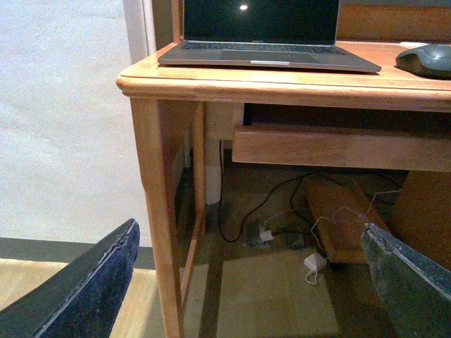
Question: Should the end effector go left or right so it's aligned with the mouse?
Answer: right

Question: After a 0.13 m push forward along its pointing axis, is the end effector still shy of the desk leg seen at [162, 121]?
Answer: yes

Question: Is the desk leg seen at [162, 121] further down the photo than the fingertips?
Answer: no

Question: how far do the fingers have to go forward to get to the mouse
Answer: approximately 0.309 m

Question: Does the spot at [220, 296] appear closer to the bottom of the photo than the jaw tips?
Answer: yes

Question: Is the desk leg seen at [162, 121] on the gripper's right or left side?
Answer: left

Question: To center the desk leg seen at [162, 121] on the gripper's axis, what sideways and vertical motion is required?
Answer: left 0.090 m, down 0.055 m

